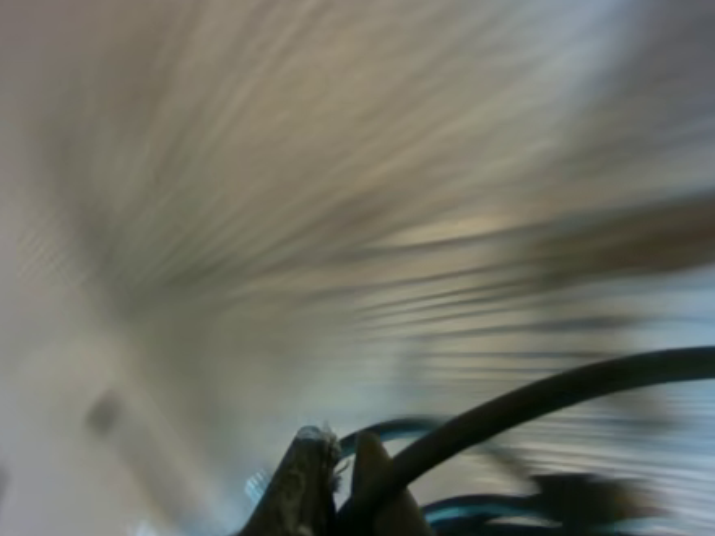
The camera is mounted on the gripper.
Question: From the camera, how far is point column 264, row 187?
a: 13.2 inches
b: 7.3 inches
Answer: b

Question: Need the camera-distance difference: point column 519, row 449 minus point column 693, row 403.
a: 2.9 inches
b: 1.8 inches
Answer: b

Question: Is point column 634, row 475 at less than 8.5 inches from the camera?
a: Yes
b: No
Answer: a

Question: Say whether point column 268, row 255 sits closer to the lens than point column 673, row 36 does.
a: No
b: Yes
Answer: a

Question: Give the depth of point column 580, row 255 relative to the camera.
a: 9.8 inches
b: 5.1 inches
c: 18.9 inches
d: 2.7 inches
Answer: b

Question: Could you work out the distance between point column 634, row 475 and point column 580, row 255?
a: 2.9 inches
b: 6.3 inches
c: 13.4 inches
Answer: a

